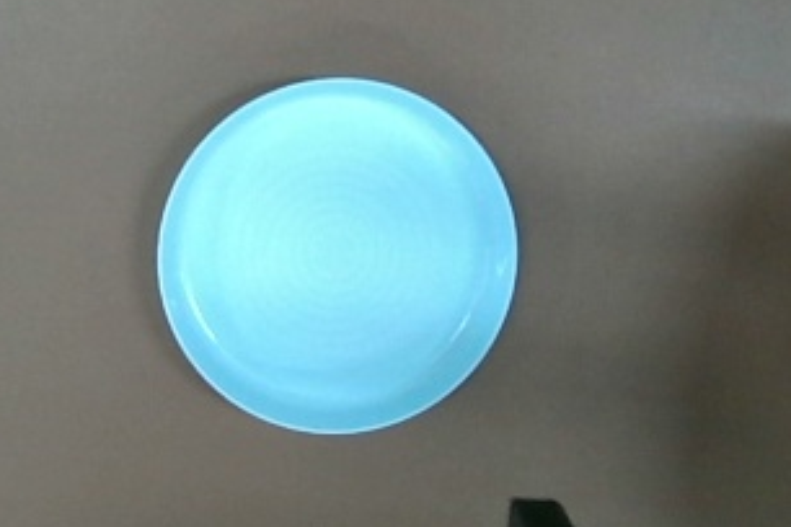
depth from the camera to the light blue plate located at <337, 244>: 20.9 inches.
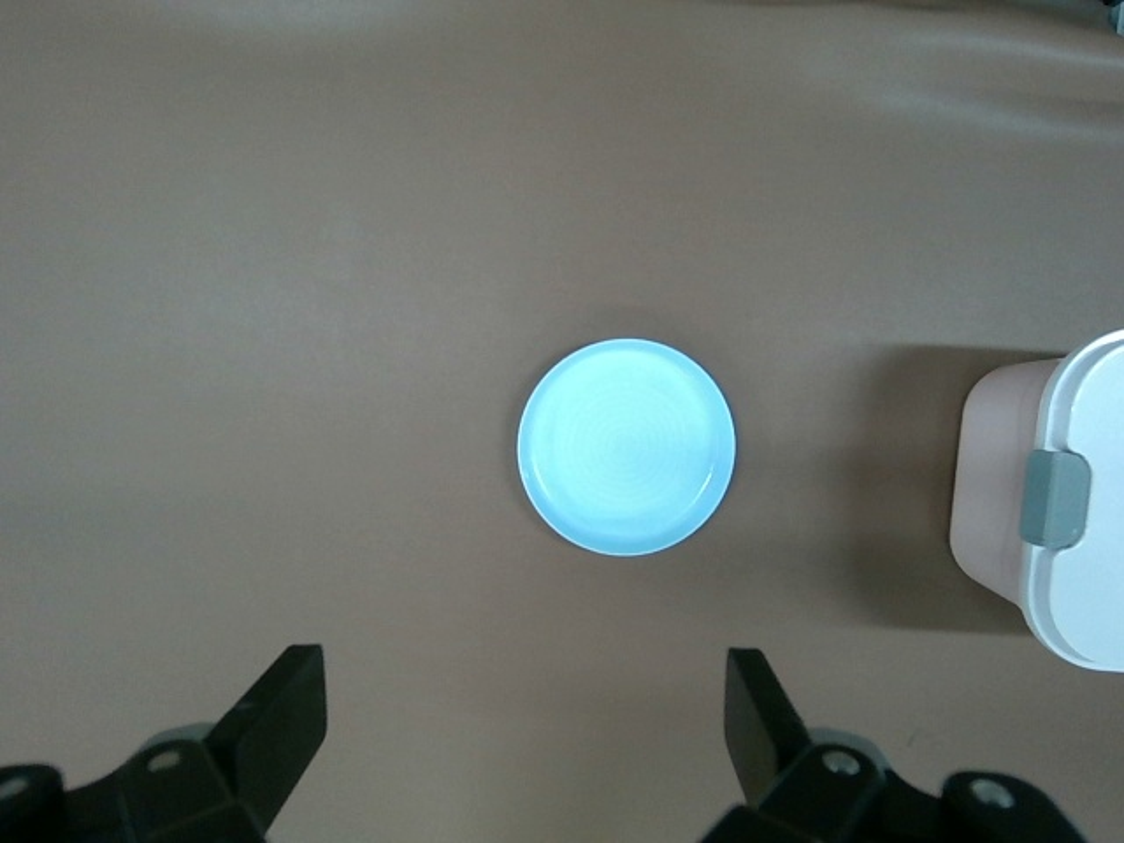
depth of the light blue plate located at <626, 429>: 23.4 inches.
